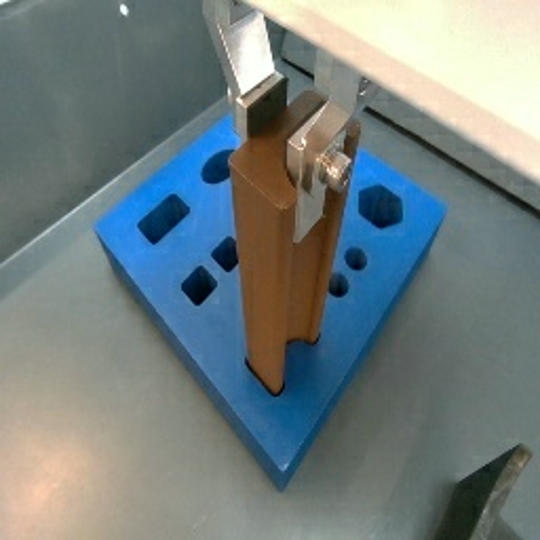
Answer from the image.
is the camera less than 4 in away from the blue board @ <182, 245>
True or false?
False.

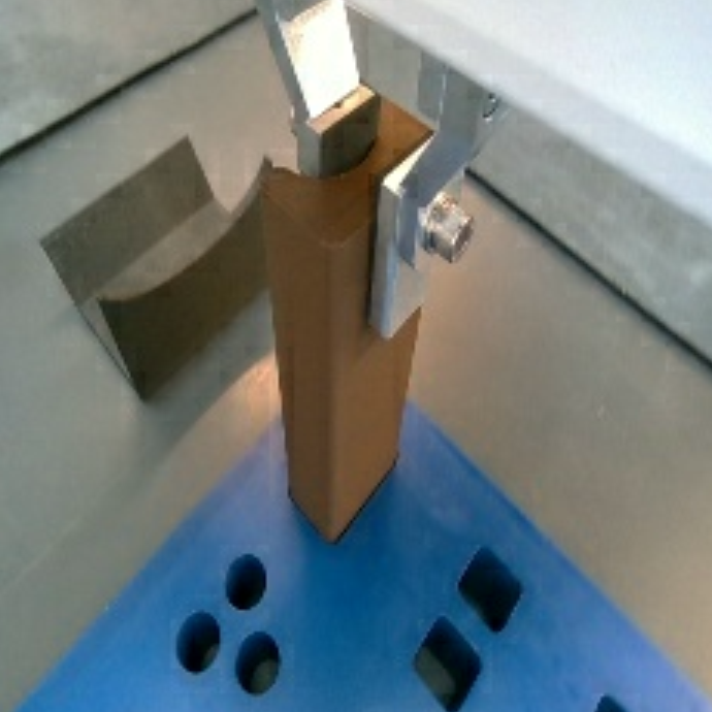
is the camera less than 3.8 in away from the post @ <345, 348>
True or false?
False.

